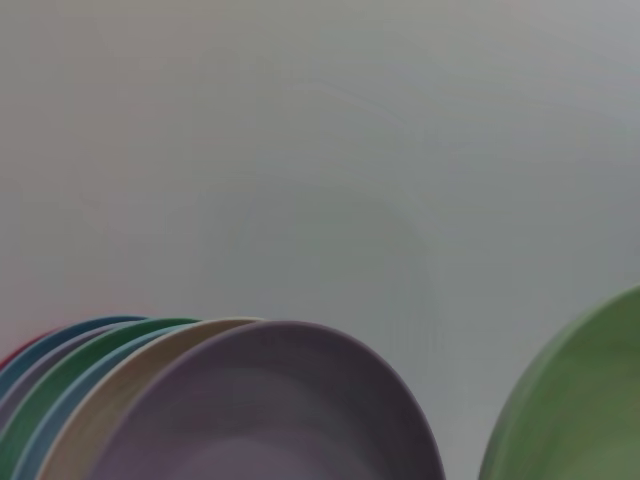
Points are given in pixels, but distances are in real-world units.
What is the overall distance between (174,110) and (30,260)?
0.148 m

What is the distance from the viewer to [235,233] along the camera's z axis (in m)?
0.465

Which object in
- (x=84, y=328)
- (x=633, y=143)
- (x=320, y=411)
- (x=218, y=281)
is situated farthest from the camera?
(x=633, y=143)

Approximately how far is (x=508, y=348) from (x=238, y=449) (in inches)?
12.70

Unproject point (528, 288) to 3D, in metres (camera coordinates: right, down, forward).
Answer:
(0.190, 0.041, 0.541)

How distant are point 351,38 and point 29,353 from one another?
0.342m

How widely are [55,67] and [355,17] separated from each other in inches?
9.42

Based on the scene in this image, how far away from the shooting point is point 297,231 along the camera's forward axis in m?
0.481

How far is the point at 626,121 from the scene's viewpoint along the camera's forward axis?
59.5cm

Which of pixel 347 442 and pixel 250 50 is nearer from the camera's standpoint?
pixel 347 442

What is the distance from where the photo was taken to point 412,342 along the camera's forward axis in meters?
0.501

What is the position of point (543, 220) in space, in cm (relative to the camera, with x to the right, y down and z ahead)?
(20.8, -2.0, 55.4)

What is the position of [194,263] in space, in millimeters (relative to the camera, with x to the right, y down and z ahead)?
(-88, 16, 453)

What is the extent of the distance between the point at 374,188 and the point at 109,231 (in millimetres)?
211

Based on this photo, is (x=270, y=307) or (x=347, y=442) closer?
(x=347, y=442)

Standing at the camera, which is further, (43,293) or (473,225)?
(473,225)

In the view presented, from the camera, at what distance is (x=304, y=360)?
0.281 m

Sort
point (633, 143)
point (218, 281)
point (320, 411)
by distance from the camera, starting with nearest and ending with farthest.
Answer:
1. point (320, 411)
2. point (218, 281)
3. point (633, 143)

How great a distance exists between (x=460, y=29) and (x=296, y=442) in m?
0.405

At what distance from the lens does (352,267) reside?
0.492 metres

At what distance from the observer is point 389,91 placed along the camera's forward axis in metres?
0.518

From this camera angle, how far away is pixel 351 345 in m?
0.283

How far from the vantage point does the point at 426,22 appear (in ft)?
1.749
